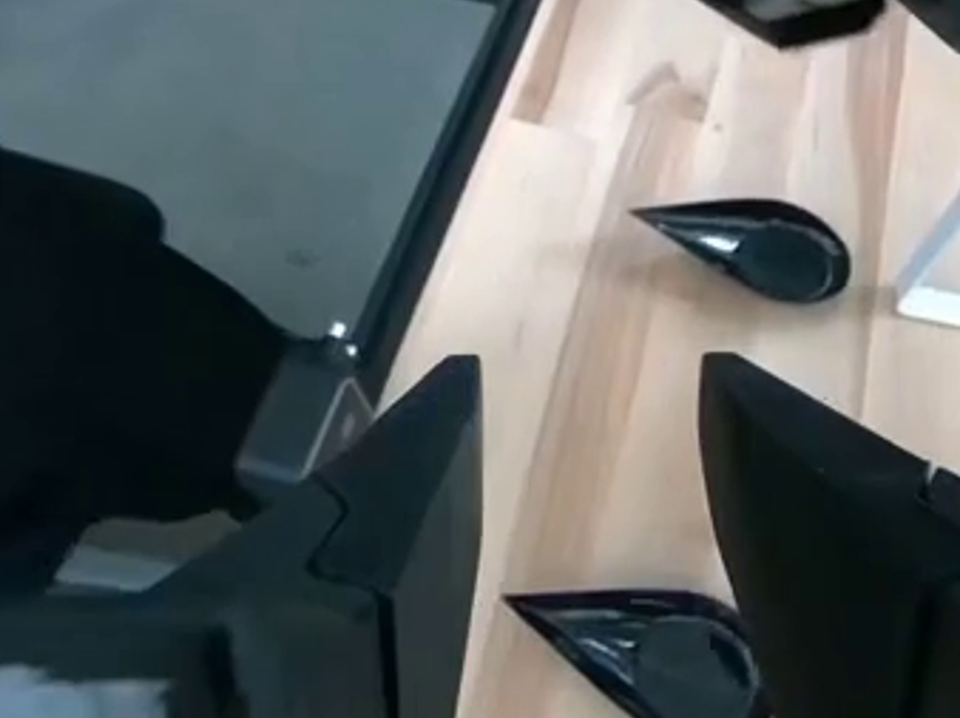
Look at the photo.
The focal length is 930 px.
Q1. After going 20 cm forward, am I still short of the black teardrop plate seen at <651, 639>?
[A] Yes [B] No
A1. B

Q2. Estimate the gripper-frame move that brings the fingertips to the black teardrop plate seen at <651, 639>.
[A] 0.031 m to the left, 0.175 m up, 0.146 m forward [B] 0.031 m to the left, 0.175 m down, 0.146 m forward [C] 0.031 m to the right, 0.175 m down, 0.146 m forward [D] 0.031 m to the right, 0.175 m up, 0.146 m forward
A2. C

